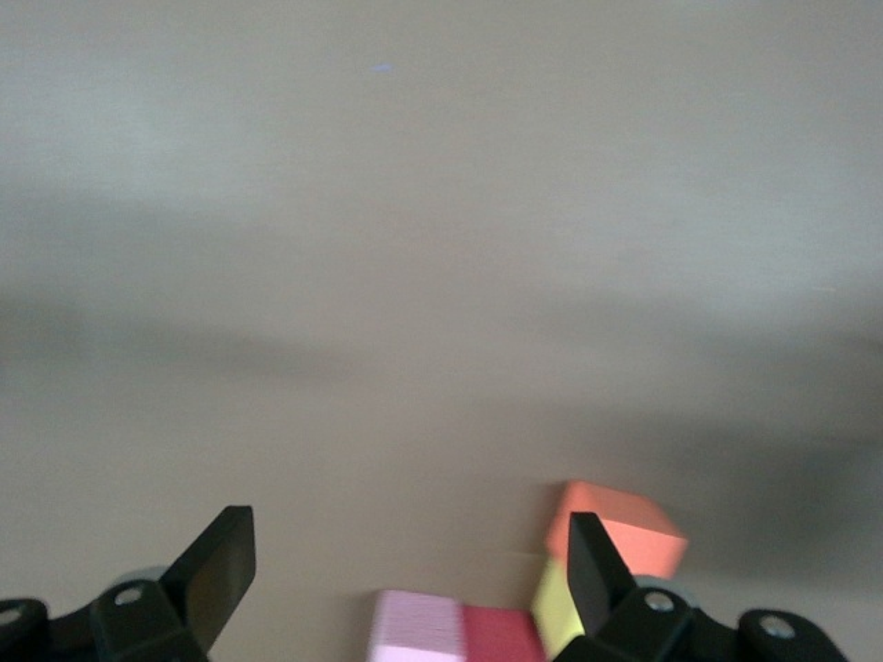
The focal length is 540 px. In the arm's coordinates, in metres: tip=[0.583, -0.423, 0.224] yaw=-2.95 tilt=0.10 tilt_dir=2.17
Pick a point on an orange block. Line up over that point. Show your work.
Orange block: pixel (651, 545)
Going straight down, the gripper lands at: (418, 365)
Error right in the picture ~ 0.155 m
Error up in the picture ~ -0.116 m
Picture right, in the arm's axes = (cos(yaw), sin(yaw)) = (cos(-2.95), sin(-2.95)) = (-0.982, -0.190)
Picture up, in the arm's axes = (-sin(yaw), cos(yaw)) = (0.190, -0.982)
Move = error right * picture right + error up * picture up = 0.155 * (-0.982, -0.190) + (-0.116) * (0.190, -0.982) = (-0.174, 0.084) m
Goal = tip + move = (0.583, -0.423) + (-0.174, 0.084) = (0.409, -0.339) m
Length of the move = sqrt((-0.174)**2 + 0.084**2) = 0.193 m
Lined up before moving (within 0.02 m)? 0.193 >= 0.02, so no
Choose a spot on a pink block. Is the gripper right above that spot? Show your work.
Pink block: pixel (501, 635)
Going straight down, the gripper lands at: (418, 365)
Error right in the picture ~ 0.058 m
Error up in the picture ~ -0.210 m
Picture right, in the arm's axes = (cos(yaw), sin(yaw)) = (cos(-2.95), sin(-2.95)) = (-0.982, -0.190)
Picture up, in the arm's axes = (-sin(yaw), cos(yaw)) = (0.190, -0.982)
Move = error right * picture right + error up * picture up = 0.058 * (-0.982, -0.190) + (-0.210) * (0.190, -0.982) = (-0.097, 0.195) m
Goal = tip + move = (0.583, -0.423) + (-0.097, 0.195) = (0.486, -0.228) m
Length of the move = sqrt((-0.097)**2 + 0.195**2) = 0.218 m
Lined up (within 0.02 m)? 0.218 >= 0.02, so no
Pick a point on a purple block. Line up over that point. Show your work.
Purple block: pixel (418, 626)
Going straight down, the gripper lands at: (418, 365)
Error right in the picture ~ -0.006 m
Error up in the picture ~ -0.191 m
Picture right, in the arm's axes = (cos(yaw), sin(yaw)) = (cos(-2.95), sin(-2.95)) = (-0.982, -0.190)
Picture up, in the arm's axes = (-sin(yaw), cos(yaw)) = (0.190, -0.982)
Move = error right * picture right + error up * picture up = -0.006 * (-0.982, -0.190) + (-0.191) * (0.190, -0.982) = (-0.030, 0.189) m
Goal = tip + move = (0.583, -0.423) + (-0.030, 0.189) = (0.553, -0.234) m
Length of the move = sqrt((-0.030)**2 + 0.189**2) = 0.191 m
Lined up before moving (within 0.02 m)? 0.191 >= 0.02, so no
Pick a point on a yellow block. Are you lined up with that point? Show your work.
Yellow block: pixel (553, 607)
Going straight down, the gripper lands at: (418, 365)
Error right in the picture ~ 0.099 m
Error up in the picture ~ -0.190 m
Picture right, in the arm's axes = (cos(yaw), sin(yaw)) = (cos(-2.95), sin(-2.95)) = (-0.982, -0.190)
Picture up, in the arm's axes = (-sin(yaw), cos(yaw)) = (0.190, -0.982)
Move = error right * picture right + error up * picture up = 0.099 * (-0.982, -0.190) + (-0.190) * (0.190, -0.982) = (-0.133, 0.168) m
Goal = tip + move = (0.583, -0.423) + (-0.133, 0.168) = (0.450, -0.255) m
Length of the move = sqrt((-0.133)**2 + 0.168**2) = 0.214 m
Lined up (within 0.02 m)? 0.214 >= 0.02, so no
